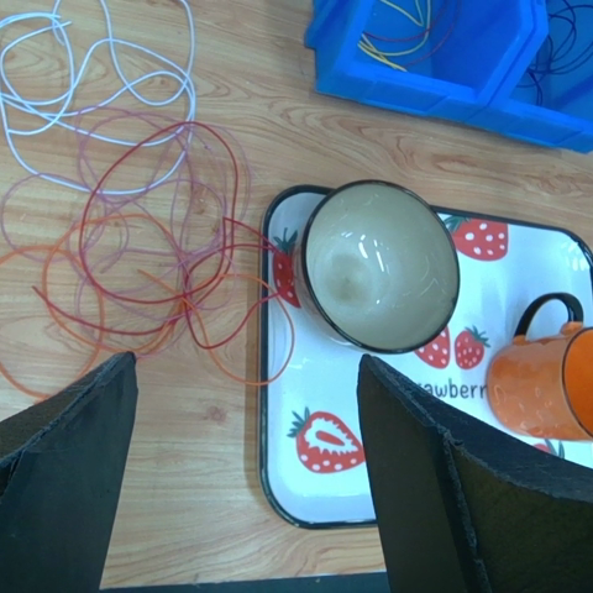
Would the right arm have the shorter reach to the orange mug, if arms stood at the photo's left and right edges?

yes

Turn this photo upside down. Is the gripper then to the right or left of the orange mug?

right

